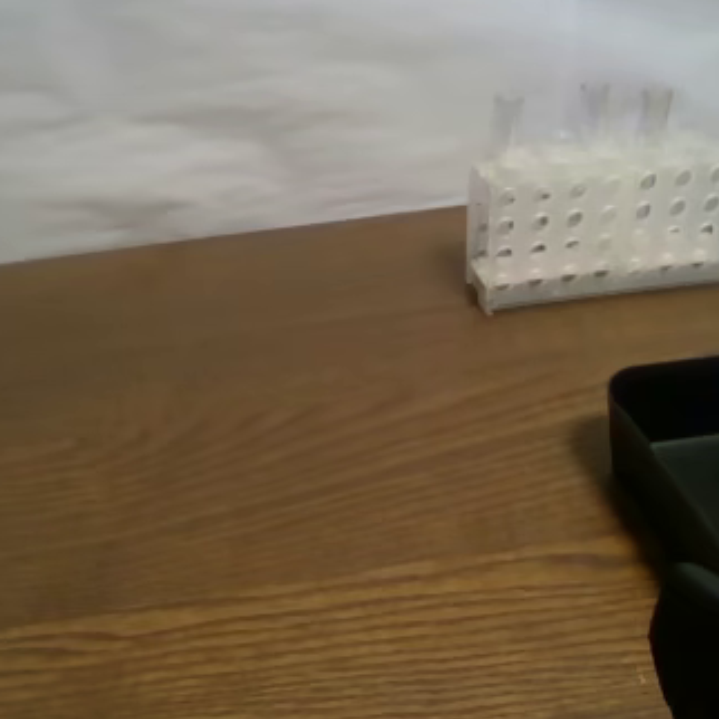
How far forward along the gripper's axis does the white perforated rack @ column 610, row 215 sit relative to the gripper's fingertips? About 365mm along the axis.
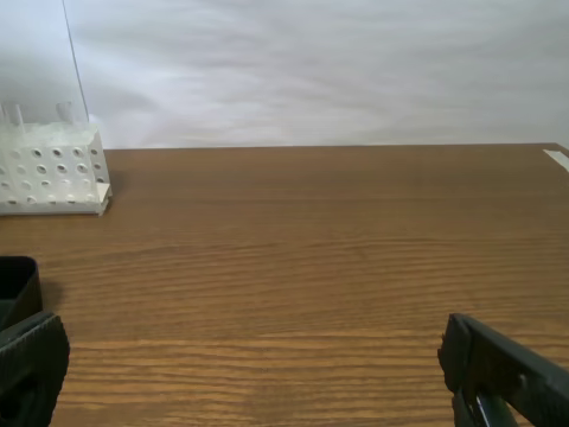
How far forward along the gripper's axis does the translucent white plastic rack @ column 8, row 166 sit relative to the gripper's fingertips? About 294mm along the axis.
